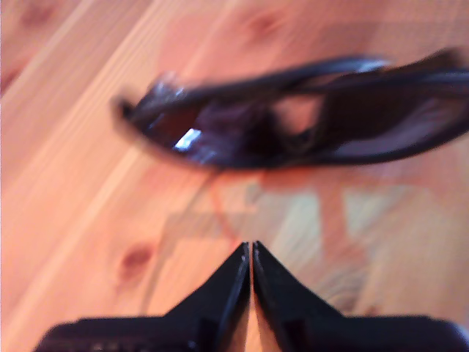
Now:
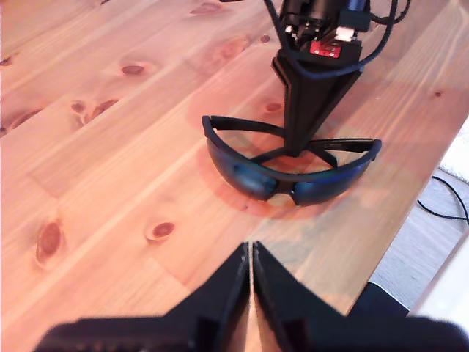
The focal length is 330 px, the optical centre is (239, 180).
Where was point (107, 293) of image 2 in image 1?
out of view
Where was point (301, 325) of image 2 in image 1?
on the gripper
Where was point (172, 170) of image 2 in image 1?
[133, 157]
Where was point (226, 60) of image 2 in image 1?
out of view
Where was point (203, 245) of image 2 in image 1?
[206, 272]
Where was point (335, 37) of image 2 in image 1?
out of view
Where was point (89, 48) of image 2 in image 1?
out of view
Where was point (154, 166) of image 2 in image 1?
[104, 157]
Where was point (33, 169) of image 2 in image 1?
out of view
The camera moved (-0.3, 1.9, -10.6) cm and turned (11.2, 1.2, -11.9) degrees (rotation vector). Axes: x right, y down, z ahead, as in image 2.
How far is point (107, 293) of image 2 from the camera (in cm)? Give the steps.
Match in image 1: out of view, so can't triangulate
Depth ≈ 23.2 cm
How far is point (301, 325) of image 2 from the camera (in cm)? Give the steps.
Match in image 1: it moves with the camera, so can't triangulate
Depth ≈ 5.8 cm
